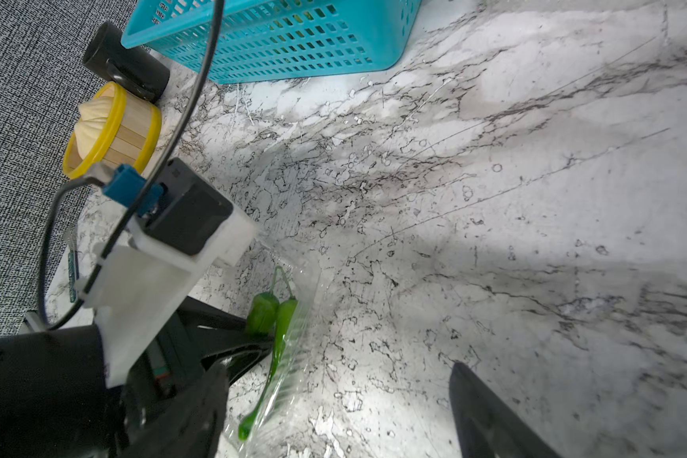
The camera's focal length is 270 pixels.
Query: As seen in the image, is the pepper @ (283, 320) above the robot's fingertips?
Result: yes
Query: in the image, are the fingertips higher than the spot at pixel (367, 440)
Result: yes
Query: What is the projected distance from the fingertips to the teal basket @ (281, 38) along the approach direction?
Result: 213 mm
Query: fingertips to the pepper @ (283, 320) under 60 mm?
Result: no
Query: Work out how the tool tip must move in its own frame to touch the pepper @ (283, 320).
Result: left 40 mm / down 51 mm / forward 81 mm
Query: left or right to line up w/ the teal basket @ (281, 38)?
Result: left
